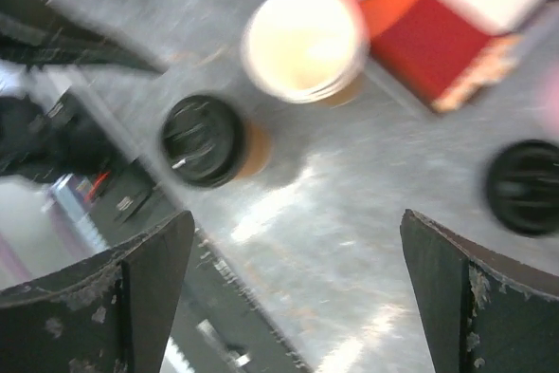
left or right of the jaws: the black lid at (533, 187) right
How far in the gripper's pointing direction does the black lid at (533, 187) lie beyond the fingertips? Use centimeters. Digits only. 10.6
